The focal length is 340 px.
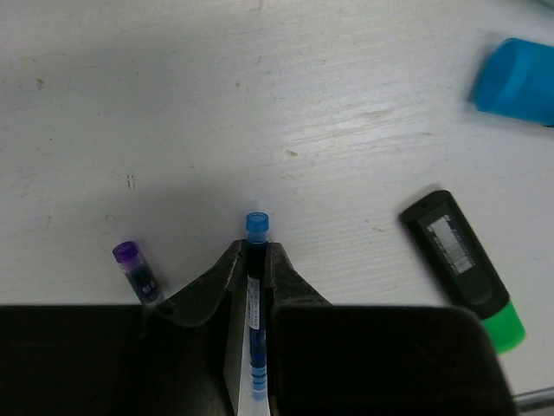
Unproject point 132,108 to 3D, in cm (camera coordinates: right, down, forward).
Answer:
(-5.1, -3.8, 12.6)

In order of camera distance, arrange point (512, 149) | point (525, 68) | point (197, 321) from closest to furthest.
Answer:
1. point (197, 321)
2. point (525, 68)
3. point (512, 149)

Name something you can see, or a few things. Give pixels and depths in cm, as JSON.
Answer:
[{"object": "purple pen", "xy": [137, 269], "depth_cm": 15.0}, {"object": "blue pen", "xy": [257, 224], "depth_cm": 14.7}]

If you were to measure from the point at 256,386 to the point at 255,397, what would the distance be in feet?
0.037

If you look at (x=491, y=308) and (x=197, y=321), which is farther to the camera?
(x=491, y=308)

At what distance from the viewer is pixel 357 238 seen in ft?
0.528

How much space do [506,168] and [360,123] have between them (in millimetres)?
74

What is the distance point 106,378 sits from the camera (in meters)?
0.030

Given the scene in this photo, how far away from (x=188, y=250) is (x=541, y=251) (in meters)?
0.181

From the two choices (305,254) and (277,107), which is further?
(305,254)

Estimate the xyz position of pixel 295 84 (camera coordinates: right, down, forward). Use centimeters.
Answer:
(0.9, -4.8, 12.7)

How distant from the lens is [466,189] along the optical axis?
155 millimetres

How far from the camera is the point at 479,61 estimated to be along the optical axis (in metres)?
0.130

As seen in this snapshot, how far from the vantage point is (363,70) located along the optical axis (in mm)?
128

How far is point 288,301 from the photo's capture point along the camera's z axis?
0.082m

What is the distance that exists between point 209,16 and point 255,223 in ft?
0.261

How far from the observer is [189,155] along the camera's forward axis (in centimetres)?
13.6

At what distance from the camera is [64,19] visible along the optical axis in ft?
0.365
